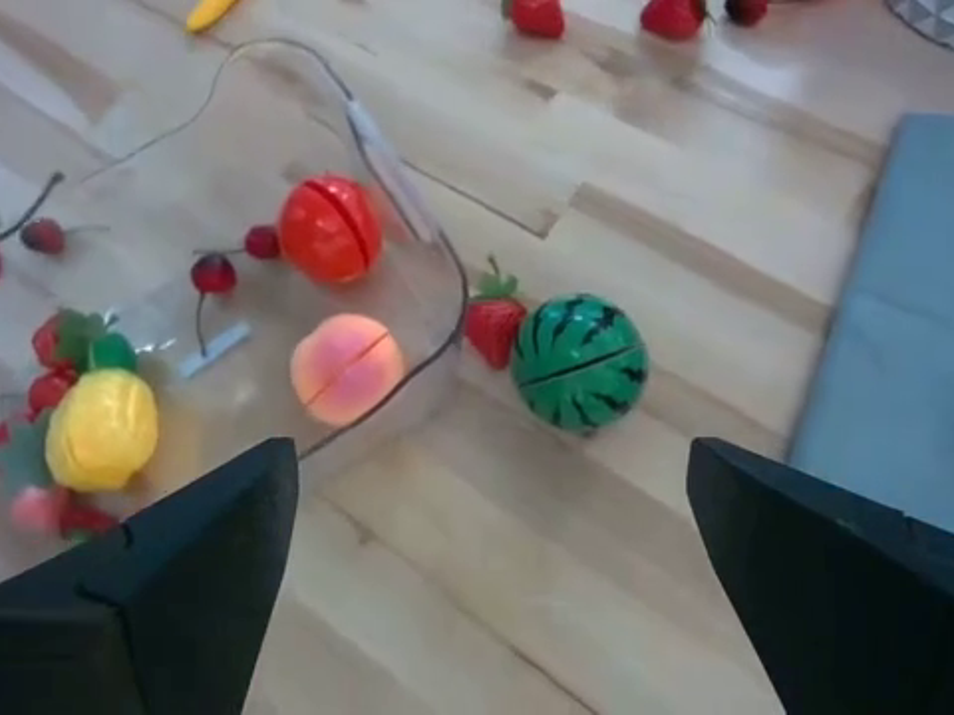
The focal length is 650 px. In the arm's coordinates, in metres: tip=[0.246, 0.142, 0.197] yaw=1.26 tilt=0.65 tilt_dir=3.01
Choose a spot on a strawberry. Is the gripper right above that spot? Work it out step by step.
Strawberry: at (493, 322)
Spot straight below the gripper: (533, 513)
Gap right in the image ~ -0.016 m
Gap up in the image ~ 0.089 m
Image right, in the arm's axes = (cos(yaw), sin(yaw)) = (cos(1.26), sin(1.26)) = (0.306, 0.952)
Image up, in the arm's axes = (-sin(yaw), cos(yaw)) = (-0.952, 0.306)
Move = gap right * image right + gap up * image up = -0.016 * (0.306, 0.952) + 0.089 * (-0.952, 0.306) = (-0.090, 0.012) m
Goal = tip + move = (0.246, 0.142) + (-0.090, 0.012) = (0.156, 0.154) m
Distance to move = sqrt((-0.090)**2 + 0.012**2) = 0.091 m
Lined up (within 0.02 m)? 0.091 >= 0.02, so no
